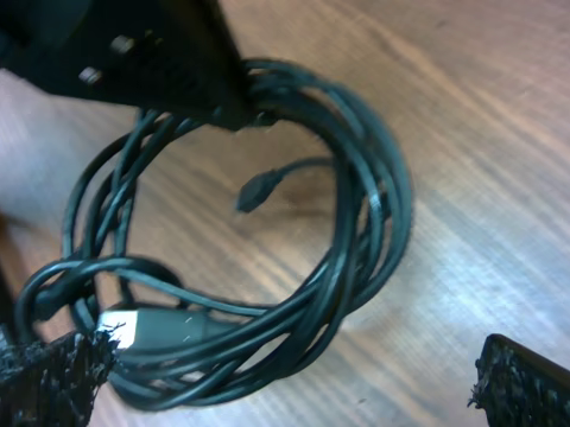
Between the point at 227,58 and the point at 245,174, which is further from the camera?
the point at 245,174

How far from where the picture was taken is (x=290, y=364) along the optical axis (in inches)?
5.58

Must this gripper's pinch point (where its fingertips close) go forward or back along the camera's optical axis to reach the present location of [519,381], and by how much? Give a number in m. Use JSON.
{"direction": "back", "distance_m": 0.017}

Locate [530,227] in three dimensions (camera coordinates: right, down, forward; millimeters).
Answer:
(142, 8, 219)

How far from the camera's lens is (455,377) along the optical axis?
0.209 metres

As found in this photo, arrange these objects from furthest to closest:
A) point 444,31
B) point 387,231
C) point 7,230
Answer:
point 7,230, point 444,31, point 387,231

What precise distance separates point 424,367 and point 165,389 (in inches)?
5.72

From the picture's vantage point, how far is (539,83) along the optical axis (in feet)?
0.787

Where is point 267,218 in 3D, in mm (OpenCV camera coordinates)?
(-12, 4, 274)

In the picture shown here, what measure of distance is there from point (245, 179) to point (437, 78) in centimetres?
15.4

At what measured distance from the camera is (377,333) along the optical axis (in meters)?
0.229

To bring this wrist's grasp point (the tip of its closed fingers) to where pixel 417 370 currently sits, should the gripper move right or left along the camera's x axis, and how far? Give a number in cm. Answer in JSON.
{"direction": "right", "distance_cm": 7.3}

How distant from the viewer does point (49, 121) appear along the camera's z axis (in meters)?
0.383

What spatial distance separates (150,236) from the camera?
0.303 m

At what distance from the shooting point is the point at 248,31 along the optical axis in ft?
1.088

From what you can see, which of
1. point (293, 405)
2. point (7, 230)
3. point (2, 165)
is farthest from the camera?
point (2, 165)

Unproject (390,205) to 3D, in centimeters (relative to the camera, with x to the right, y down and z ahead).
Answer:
(3.7, -0.3, 13.5)

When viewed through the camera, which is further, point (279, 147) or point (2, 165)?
point (2, 165)

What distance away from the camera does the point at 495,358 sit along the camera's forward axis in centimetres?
8.7

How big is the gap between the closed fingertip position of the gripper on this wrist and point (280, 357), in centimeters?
4.9

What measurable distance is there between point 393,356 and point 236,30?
28.9 centimetres

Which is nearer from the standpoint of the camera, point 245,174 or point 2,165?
point 245,174

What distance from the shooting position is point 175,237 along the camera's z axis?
29.5cm

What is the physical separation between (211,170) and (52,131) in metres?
0.191

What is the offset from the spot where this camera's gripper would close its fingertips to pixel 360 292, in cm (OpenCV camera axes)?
(2.5, -0.6, 4.2)

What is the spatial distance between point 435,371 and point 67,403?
0.628 ft

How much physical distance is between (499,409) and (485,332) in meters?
0.142
